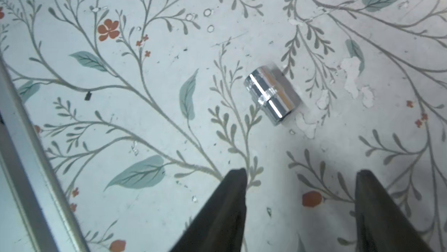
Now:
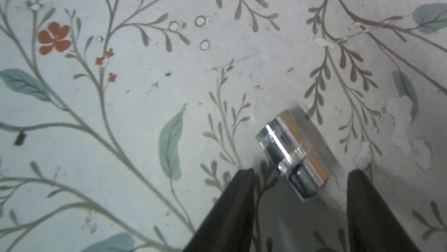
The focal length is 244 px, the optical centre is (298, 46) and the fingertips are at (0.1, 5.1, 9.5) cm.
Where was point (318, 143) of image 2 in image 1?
[290, 91]
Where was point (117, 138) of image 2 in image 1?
[151, 93]
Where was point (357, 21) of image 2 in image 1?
[320, 6]
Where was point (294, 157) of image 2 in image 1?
[268, 93]
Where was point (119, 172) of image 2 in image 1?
[153, 116]
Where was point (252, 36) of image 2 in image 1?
[244, 20]
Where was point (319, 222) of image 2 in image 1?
[291, 145]
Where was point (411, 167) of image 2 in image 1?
[358, 106]
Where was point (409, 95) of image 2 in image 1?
[358, 56]
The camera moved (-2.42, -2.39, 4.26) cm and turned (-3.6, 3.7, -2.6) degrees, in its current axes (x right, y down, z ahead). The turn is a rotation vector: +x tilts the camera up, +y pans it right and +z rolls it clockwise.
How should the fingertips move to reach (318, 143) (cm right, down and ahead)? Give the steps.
Same point in image 1: (290, 91)
Lens distortion: small
Corrected for the turn = (290, 91) rotated by (3.6, -3.7, 2.6) degrees = (273, 75)
Shift in y = 75 − 143 = -68 px
Pixels from centre = 75 − 46 = 29 px
Depth = (focal length × move down − pixels from centre × move ahead) / shift = (244 × (-2.39) − 29 × 4.26) / (-68) = (-583.16 − 123.54) / (-68) = -706.7 / (-68) = 10.4 cm
Right of the camera ≈ 0.9 cm
Down from the camera ≈ 3.9 cm
From the fingertips = (right, down, depth) − fingertips = (0.9, 3.9, 10.4) − (0.1, 5.1, 9.5) = (0.8, -1.2, 0.9) cm
Would closing now pinch that exact spot? maybe
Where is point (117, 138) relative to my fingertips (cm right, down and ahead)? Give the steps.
Same point in image 1: (151, 93)
Lens distortion: small
Corrected for the turn = (151, 93) rotated by (3.6, -3.7, 2.6) degrees = (128, 72)
Shift in y = 72 − 138 = -66 px
Pixels from centre = 72 − 46 = 26 px
Depth = (focal length × move down − pixels from centre × move ahead) / shift = (244 × (-2.39) − 26 × 4.26) / (-66) = (-583.16 − 110.76) / (-66) = -693.92 / (-66) = 10.5 cm
Right of the camera ≈ -7.8 cm
Down from the camera ≈ 3.7 cm
From the fingertips = (right, down, depth) − fingertips = (-7.8, 3.7, 10.5) − (0.1, 5.1, 9.5) = (-7.9, -1.4, 1.0) cm
Would closing now pinch that exact spot? no
